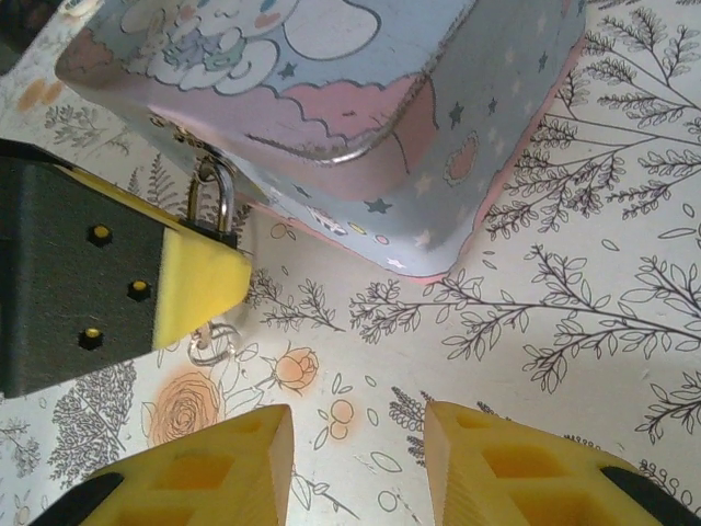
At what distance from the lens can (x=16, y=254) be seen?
10.1cm

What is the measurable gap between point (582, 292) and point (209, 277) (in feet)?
0.383

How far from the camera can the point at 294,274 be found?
7.28 inches

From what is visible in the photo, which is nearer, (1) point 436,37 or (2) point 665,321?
(1) point 436,37

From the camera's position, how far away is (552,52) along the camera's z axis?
0.461 ft

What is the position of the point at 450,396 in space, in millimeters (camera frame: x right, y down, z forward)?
(32, 43, 139)

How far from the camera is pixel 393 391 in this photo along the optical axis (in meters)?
0.147

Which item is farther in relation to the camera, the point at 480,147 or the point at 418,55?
the point at 480,147

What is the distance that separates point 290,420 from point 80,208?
7.3 cm

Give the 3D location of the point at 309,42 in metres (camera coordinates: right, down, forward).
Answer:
(-0.011, -0.053, 0.103)

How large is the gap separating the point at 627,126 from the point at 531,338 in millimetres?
82

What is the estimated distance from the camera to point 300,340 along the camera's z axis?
17.1 centimetres

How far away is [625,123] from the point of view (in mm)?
148

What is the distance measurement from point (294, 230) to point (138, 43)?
0.091 m

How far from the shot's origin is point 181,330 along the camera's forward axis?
0.127 m

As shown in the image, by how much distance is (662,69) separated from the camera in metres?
0.149

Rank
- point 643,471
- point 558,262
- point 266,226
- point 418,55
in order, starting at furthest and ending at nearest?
point 266,226, point 558,262, point 643,471, point 418,55

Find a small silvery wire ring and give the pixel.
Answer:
[214, 343]
